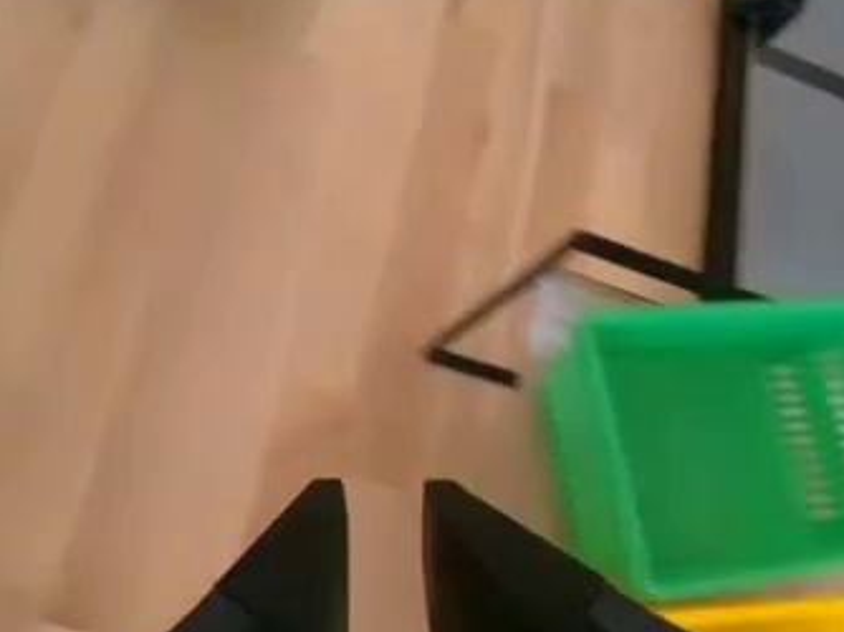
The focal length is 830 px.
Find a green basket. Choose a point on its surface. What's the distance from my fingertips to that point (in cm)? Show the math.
Where the fingertips would meet: at (396, 521), depth: about 10.9 cm
Green basket: at (734, 448), depth: about 39.0 cm
Ahead = object depth - fingertip depth = 39.0 - 10.9 = 28.1 cm
Right of the fingertips: about 18.8 cm
Down from the fingertips: about 1.4 cm
Total distance = sqrt(ahead^2 + right^2 + down^2) = sqrt(28.1^2 + 18.8^2 + 1.4^2) = 33.8 cm
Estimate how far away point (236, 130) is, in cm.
55.3
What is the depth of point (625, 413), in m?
0.378
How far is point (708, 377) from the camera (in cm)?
39.2
